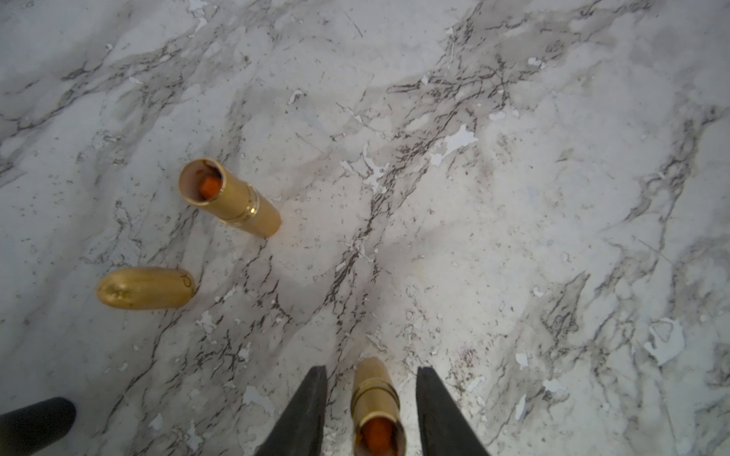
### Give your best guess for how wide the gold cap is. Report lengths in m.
Approximately 0.018 meters.

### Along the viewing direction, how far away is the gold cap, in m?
Approximately 0.109 meters.

